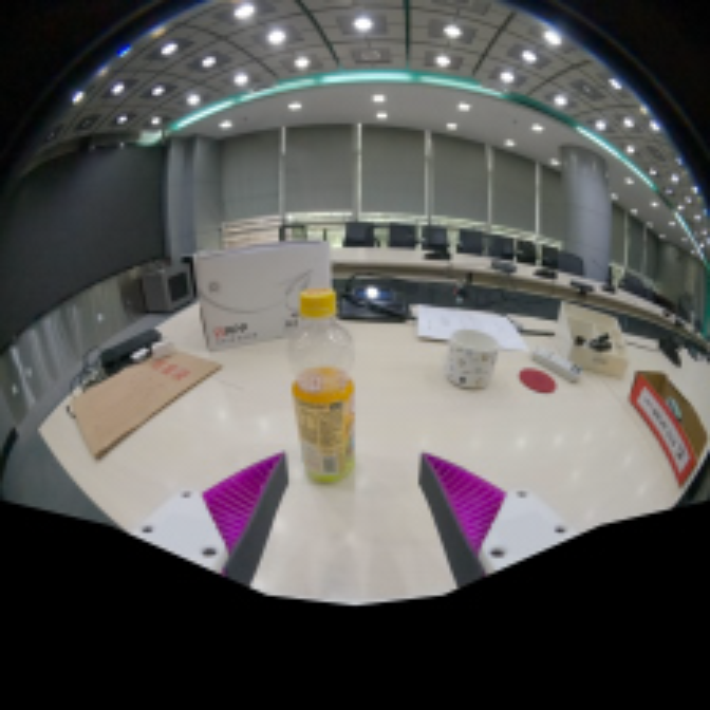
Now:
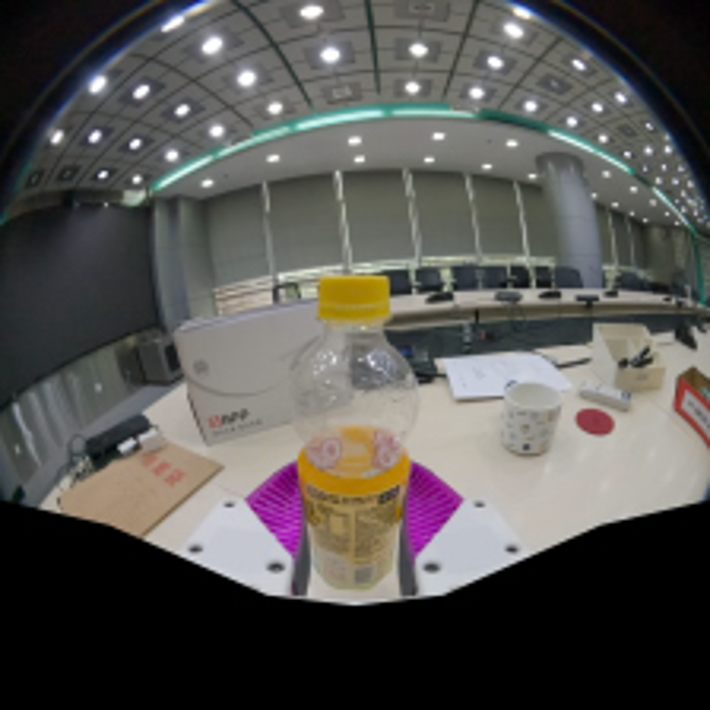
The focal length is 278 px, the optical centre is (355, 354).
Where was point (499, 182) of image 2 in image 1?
[520, 160]
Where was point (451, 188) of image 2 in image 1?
[471, 156]
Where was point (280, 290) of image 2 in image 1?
[287, 229]
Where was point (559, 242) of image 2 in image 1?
[570, 229]
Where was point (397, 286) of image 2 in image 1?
[401, 239]
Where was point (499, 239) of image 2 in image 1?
[511, 213]
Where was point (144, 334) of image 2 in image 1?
[148, 265]
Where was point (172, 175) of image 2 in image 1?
[191, 117]
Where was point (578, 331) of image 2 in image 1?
hidden
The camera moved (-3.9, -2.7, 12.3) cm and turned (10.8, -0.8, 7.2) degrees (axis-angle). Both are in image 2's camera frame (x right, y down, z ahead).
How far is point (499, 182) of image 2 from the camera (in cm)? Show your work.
Same point in image 1: (520, 160)
Lens distortion: too large to triangulate
Depth: about 465.5 cm
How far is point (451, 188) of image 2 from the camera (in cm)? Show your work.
Same point in image 1: (471, 156)
Lens distortion: too large to triangulate
Depth: about 469.9 cm
